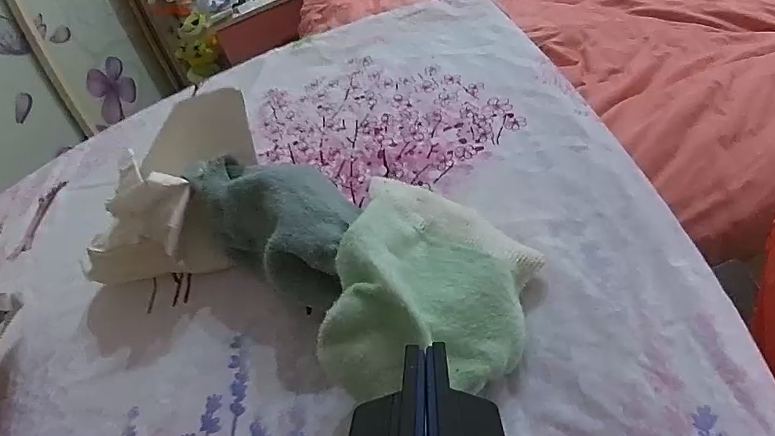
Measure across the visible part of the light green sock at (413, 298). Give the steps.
Real size ≈ 5.1 cm
Endpoints: (340, 282), (524, 324)
Size in pixels = √((524 − 340)² + (324 − 282)²) = 189 px
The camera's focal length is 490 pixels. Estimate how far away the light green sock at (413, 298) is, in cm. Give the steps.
Depth = focal length × real size ÷ size in pixels = 490 × 5.1 ÷ 189 = 13.2 cm
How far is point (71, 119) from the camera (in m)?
1.345
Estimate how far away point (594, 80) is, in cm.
70.3
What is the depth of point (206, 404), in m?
0.161
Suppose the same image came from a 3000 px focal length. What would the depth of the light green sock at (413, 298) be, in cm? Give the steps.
Depth = focal length × real size ÷ size in pixels = 3000 × 5.1 ÷ 189 = 81.0 cm
